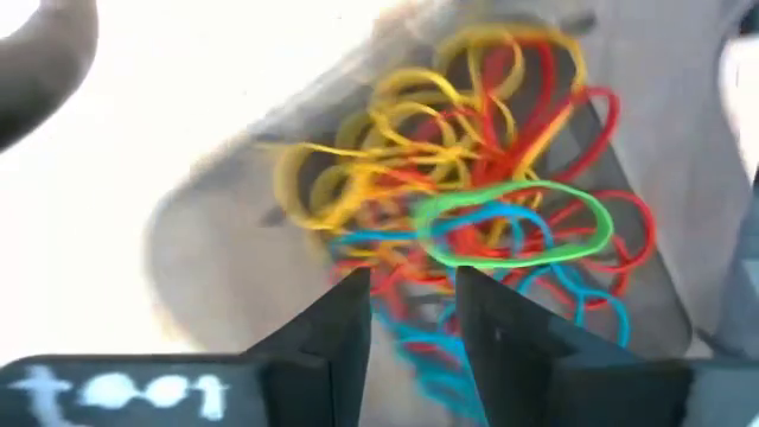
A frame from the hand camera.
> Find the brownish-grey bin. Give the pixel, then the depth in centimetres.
208,243, 17cm
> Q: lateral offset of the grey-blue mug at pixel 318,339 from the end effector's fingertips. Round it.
No grey-blue mug in this image
